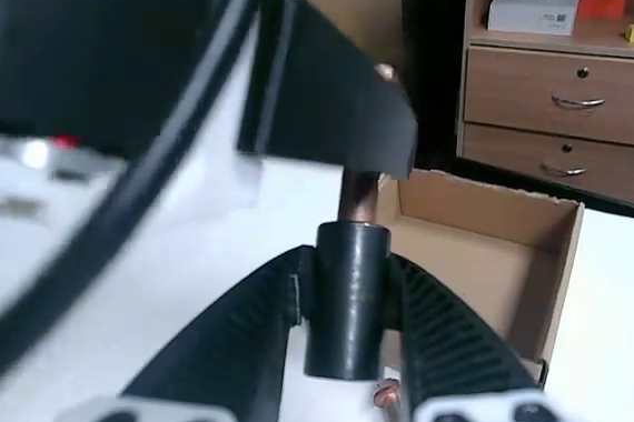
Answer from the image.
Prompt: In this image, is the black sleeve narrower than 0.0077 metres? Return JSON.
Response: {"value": false}

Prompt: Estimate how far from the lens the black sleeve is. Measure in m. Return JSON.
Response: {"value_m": 0.125}

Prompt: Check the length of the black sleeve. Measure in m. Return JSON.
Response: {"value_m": 0.039}

